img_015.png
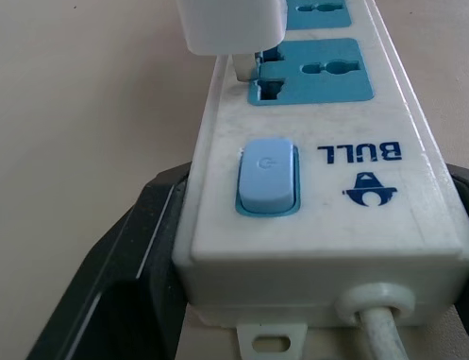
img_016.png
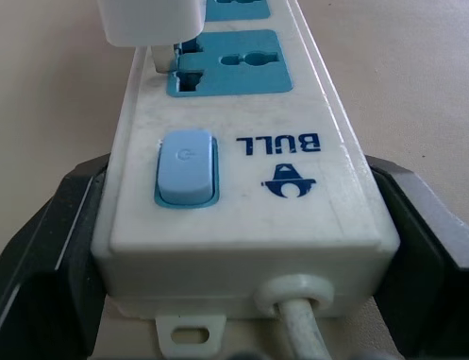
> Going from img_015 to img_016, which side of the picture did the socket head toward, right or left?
left
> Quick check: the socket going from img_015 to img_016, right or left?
left
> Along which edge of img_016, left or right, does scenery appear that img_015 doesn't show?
right
